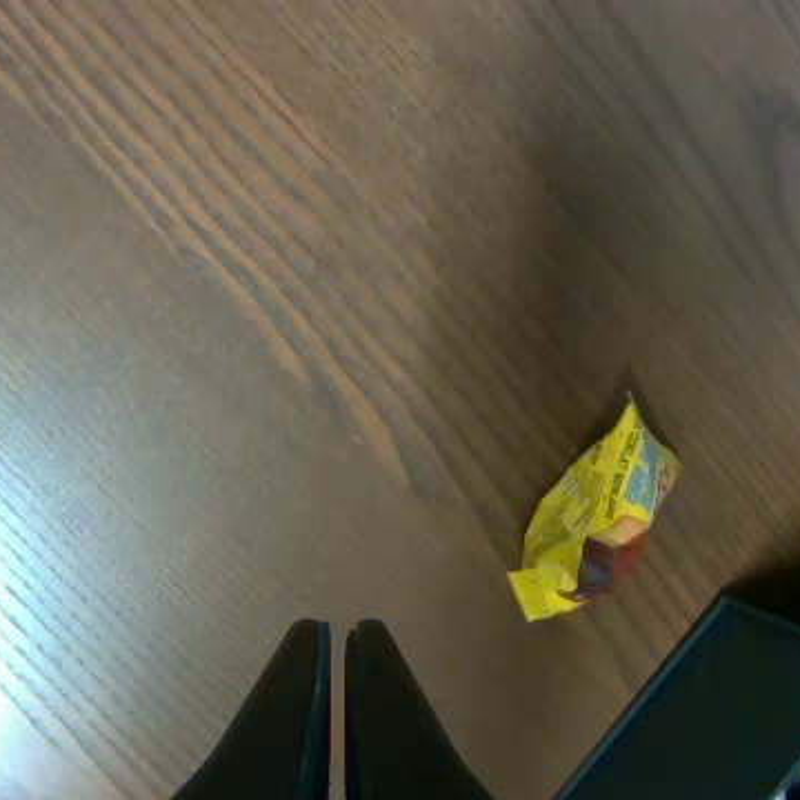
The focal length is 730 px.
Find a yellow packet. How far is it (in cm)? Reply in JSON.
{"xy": [592, 518], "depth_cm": 30.2}
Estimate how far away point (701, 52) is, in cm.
34.2
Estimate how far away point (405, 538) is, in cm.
32.2
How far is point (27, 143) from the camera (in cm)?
28.7
